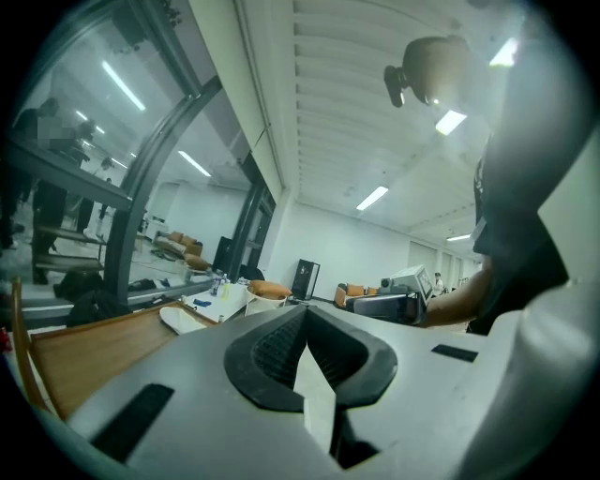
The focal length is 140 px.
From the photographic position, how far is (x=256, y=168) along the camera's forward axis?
1818 mm

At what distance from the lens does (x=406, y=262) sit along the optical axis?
4.029m

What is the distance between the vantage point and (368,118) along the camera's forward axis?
52.77 inches

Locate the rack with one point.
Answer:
(84, 352)

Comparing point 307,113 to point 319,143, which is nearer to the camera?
point 307,113

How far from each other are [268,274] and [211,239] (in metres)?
2.253

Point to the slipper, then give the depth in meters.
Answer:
(181, 320), 0.391 meters

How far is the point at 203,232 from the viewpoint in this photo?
12.756 feet

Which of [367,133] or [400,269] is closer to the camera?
[367,133]

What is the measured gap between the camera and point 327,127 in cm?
167.7

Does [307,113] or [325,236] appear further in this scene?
[325,236]

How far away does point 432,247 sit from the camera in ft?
13.505

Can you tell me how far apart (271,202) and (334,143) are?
5.438 feet

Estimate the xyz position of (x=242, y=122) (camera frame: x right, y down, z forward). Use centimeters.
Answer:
(-56.5, -109.5, 105.4)

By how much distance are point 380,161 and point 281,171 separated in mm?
1796

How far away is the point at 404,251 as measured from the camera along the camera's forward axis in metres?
4.080

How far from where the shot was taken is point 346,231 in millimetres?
4110

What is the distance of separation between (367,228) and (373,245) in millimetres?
561

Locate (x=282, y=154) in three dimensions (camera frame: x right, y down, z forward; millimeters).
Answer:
(-319, -1371, 2099)
